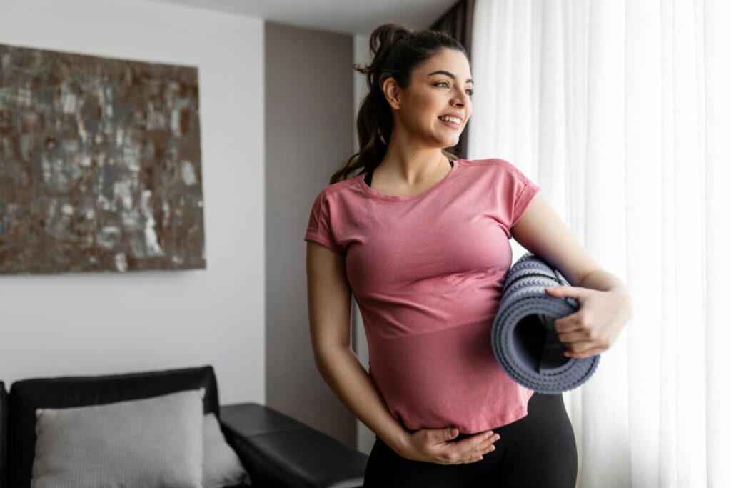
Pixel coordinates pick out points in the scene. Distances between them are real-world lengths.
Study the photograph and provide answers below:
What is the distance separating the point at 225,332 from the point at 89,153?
101 cm

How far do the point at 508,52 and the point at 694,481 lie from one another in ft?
5.29

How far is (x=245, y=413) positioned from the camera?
2.80 meters

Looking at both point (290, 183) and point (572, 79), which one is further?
point (290, 183)

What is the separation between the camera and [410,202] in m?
1.09

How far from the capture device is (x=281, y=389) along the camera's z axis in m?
3.24

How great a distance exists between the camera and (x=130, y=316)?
2.87 meters

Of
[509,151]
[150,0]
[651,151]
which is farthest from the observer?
[150,0]

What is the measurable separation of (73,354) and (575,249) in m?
2.39

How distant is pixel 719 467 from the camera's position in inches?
55.4

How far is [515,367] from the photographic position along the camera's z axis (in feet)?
2.92

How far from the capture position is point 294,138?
10.7 ft

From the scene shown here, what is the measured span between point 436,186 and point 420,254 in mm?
135

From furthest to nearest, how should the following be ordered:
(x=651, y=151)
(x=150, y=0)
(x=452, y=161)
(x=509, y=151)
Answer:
(x=150, y=0), (x=509, y=151), (x=651, y=151), (x=452, y=161)

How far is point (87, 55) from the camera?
276 cm

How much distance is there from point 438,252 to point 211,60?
2.37 metres

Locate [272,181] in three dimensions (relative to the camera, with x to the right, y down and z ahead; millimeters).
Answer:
(-463, -312, 3203)

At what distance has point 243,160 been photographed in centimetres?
312

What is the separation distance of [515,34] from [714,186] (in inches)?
46.6

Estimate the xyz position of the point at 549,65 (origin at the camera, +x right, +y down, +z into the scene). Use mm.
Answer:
(610, -592, 2139)

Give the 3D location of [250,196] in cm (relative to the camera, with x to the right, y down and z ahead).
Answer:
(-56, -23, 314)

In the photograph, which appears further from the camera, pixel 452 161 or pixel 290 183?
pixel 290 183

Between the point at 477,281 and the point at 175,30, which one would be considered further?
the point at 175,30
